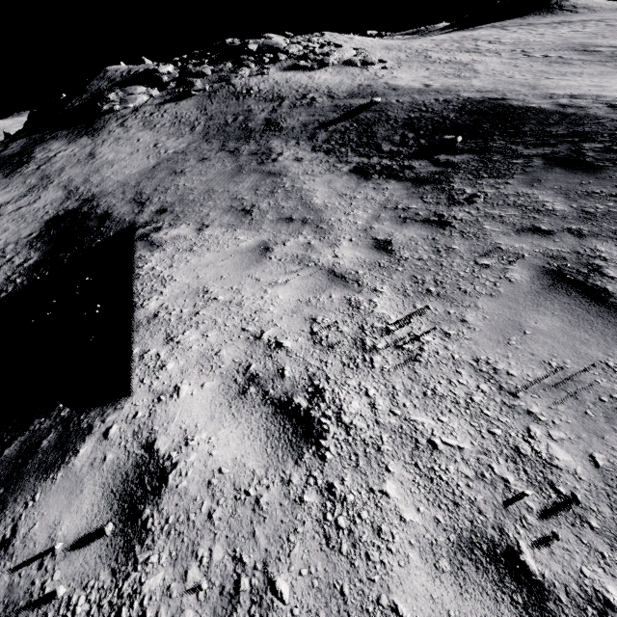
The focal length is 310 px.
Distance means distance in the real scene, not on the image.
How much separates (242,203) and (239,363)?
5647 mm

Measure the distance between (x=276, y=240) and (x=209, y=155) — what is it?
8026 mm

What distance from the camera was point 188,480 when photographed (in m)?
1.91

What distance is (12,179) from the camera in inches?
481

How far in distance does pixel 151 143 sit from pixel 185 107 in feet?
15.0

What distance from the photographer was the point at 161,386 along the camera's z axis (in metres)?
2.54

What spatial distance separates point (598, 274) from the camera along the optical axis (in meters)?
3.21

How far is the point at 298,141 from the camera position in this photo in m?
11.0

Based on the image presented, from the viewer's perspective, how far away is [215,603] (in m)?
1.45

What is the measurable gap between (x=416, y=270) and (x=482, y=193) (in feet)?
9.14

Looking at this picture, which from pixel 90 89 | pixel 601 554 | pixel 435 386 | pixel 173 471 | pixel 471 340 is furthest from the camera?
pixel 90 89

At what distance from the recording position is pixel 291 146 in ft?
34.7

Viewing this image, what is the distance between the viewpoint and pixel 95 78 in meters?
24.9

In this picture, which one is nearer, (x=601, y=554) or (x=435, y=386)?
(x=601, y=554)

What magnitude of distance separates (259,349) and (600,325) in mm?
2990

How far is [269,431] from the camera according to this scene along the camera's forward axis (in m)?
2.14

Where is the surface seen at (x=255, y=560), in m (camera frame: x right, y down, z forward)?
(-0.27, 1.28, 1.56)

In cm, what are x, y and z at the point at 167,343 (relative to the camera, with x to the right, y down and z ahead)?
(-140, 35, 306)

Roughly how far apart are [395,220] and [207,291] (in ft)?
11.2

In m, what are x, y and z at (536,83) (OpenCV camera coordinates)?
(8.78, -8.67, 11.88)

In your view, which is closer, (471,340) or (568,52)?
(471,340)

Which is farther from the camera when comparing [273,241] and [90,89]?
[90,89]

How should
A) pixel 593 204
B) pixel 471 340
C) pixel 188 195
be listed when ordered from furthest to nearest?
pixel 188 195, pixel 593 204, pixel 471 340
